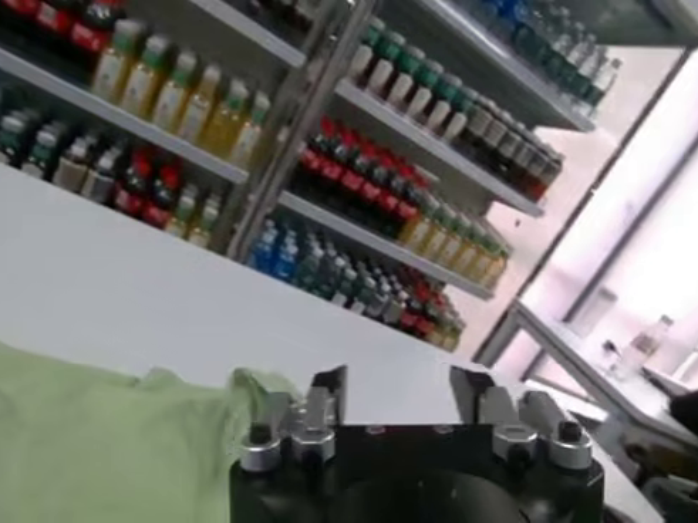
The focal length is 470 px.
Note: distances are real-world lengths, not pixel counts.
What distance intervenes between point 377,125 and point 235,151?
570mm

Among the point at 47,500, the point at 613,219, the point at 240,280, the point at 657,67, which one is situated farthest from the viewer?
the point at 613,219

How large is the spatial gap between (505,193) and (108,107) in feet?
4.050

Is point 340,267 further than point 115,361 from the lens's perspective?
Yes

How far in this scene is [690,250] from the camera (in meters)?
2.650

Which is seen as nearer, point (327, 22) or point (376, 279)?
point (327, 22)

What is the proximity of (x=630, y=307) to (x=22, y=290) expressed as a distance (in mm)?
3126

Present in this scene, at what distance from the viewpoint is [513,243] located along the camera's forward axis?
5.860 ft

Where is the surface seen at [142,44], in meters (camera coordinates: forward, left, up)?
(1.215, 0.525, 0.553)

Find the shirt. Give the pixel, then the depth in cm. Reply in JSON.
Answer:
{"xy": [60, 441], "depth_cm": 26.8}

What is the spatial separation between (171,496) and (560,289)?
2746mm

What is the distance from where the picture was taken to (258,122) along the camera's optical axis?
1.319m

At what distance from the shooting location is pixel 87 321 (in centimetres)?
36.7

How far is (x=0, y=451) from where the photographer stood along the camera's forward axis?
246 millimetres

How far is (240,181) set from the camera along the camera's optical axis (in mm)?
1340

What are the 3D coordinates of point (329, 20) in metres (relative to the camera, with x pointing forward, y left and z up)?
(1.250, 0.052, 0.643)

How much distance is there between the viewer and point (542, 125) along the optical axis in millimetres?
1830

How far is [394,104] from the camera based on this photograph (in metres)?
1.414
